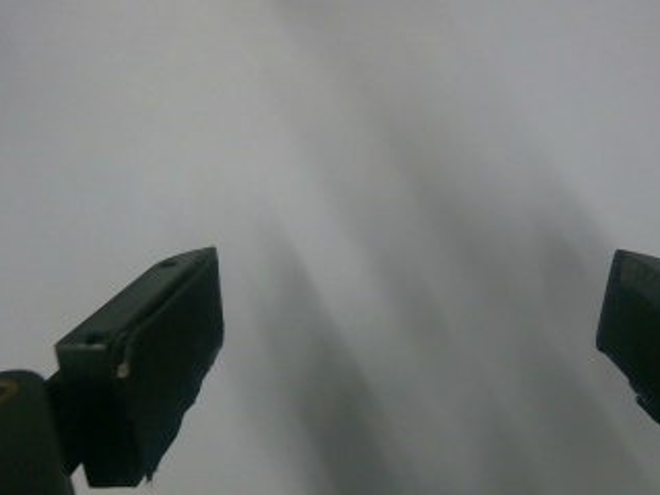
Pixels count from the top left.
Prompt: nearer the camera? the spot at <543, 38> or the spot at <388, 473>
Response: The spot at <388, 473>.

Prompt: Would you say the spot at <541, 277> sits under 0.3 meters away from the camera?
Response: Yes.

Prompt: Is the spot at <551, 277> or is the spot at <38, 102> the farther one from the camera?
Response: The spot at <38, 102>.

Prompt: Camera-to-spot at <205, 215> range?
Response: 0.156 meters.

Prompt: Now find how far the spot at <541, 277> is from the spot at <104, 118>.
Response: 0.163 meters.

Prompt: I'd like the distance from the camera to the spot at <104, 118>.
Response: 0.167 meters.

